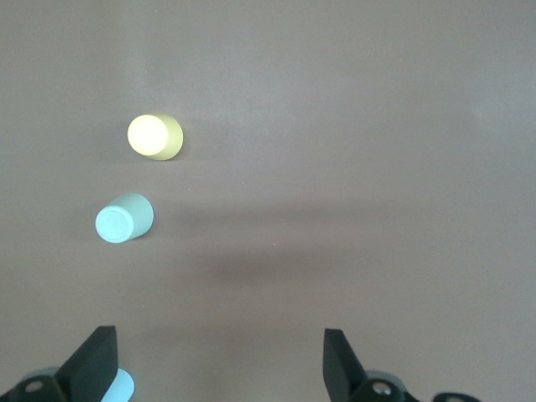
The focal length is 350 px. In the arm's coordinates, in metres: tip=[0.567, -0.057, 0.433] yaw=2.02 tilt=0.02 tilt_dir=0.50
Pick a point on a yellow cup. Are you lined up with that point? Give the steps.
Yellow cup: pixel (154, 135)
Spot straight below the gripper: (238, 210)
Offset right in the image ~ -0.115 m
Offset up in the image ~ 0.121 m
Image right, in the arm's axes = (cos(yaw), sin(yaw)) = (cos(2.02), sin(2.02)) = (-0.434, 0.901)
Image up, in the arm's axes = (-sin(yaw), cos(yaw)) = (-0.901, -0.434)
Move = offset right * image right + offset up * image up = -0.115 * (-0.434, 0.901) + 0.121 * (-0.901, -0.434) = (-0.059, -0.156) m
Target = tip + move = (0.567, -0.057) + (-0.059, -0.156) = (0.508, -0.213) m
Distance to move = sqrt((-0.059)**2 + (-0.156)**2) = 0.167 m
Lined up (within 0.02 m)? 0.167 >= 0.02, so no
